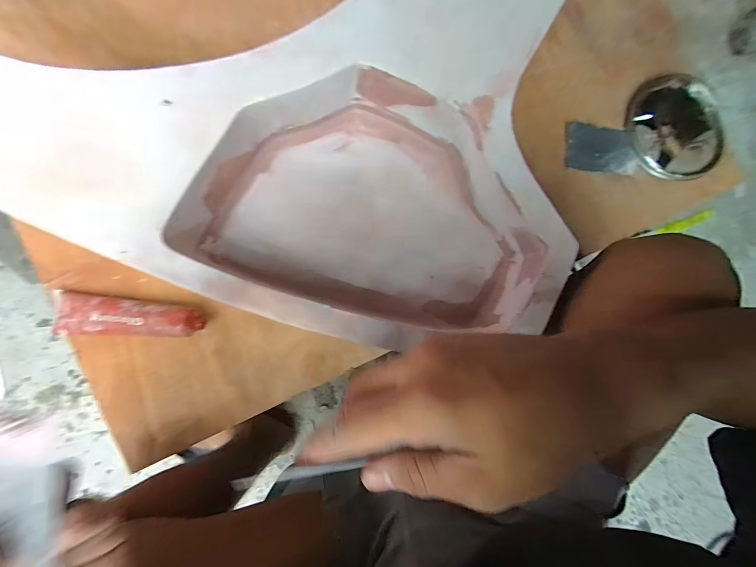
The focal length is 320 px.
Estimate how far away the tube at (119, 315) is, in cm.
37.4
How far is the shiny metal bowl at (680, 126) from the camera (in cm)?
48.1
